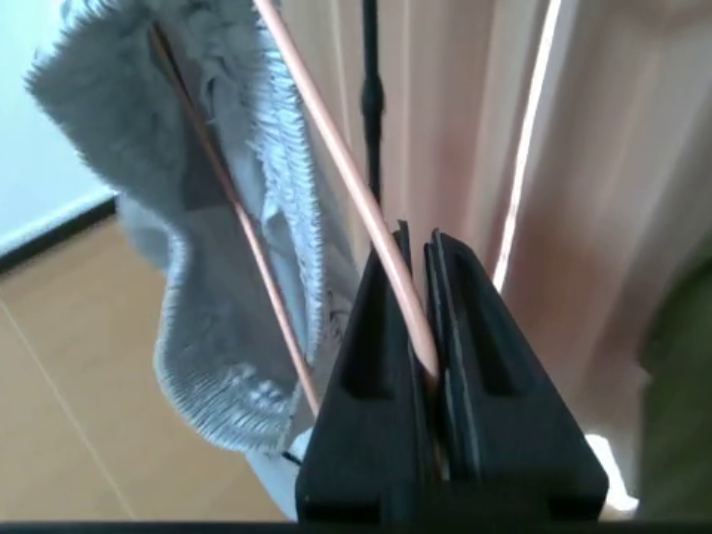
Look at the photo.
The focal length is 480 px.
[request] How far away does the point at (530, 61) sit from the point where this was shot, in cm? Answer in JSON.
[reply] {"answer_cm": 60.7}
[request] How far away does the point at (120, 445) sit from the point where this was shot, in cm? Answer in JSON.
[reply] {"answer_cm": 122.5}
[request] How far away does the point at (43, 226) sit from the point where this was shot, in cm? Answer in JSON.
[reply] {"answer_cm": 169.9}
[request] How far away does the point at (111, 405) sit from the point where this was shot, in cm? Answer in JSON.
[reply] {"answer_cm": 130.0}
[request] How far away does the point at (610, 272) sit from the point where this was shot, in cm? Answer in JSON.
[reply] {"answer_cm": 70.3}
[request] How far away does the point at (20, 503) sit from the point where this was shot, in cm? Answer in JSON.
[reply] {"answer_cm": 116.2}
